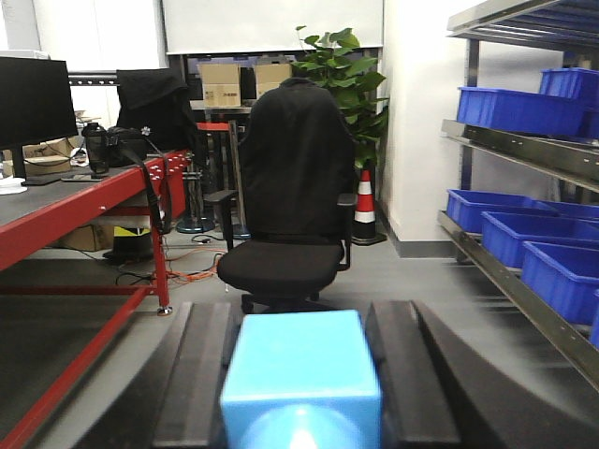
1. Report the depth value at the point at (421, 146). Roughly is fine.
2.6 m
2. What distance separates the point at (155, 120) from the camera? Roughly is fine.
2.4 m
3. Find the depth of the point at (23, 362). Roughly is fine.
1.9 m
4. Can you estimate how far the point at (155, 120) is from the point at (174, 213)? Roughly is fine.
0.5 m
5. depth of the point at (562, 102)
Roughly is fine.
1.9 m
6. Estimate the distance that separates the point at (562, 102) and the point at (421, 146). Roughly is fine.
0.8 m
7. Is the point at (115, 331) nearer to the point the photo was taken from than the point at (174, 213)? Write 1 for yes and 0 for no.
1
